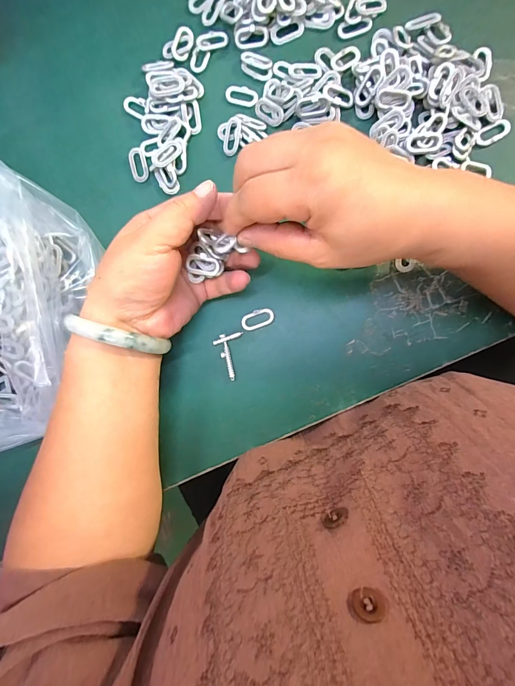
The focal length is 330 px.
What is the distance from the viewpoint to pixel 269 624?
136 mm

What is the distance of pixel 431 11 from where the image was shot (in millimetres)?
256

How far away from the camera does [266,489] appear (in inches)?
7.97

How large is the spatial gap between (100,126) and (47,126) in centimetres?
4.6

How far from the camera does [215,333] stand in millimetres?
266

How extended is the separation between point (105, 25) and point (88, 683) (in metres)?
0.453

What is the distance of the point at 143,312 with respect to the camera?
0.206 meters

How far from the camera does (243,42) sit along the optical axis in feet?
0.878

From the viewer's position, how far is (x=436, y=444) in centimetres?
17.1

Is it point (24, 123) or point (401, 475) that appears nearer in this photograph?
point (401, 475)

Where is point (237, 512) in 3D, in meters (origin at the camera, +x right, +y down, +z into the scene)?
(-0.012, 0.099, 0.195)

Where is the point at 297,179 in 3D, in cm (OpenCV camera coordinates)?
(1.9, -7.8, 15.8)

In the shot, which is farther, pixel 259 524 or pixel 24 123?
pixel 24 123

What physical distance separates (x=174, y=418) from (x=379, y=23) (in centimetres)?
35.1

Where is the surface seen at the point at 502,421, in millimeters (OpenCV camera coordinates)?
(124, 40, 169)

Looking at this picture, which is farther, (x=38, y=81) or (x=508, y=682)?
(x=38, y=81)

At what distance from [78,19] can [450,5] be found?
0.302 meters

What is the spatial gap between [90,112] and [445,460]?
0.363m

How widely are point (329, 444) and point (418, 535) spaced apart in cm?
8.0

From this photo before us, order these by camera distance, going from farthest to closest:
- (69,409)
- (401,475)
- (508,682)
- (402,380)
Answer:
(402,380) → (69,409) → (401,475) → (508,682)

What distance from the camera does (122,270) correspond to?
0.628 feet

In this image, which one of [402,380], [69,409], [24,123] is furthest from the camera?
[24,123]

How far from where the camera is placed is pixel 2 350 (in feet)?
0.855
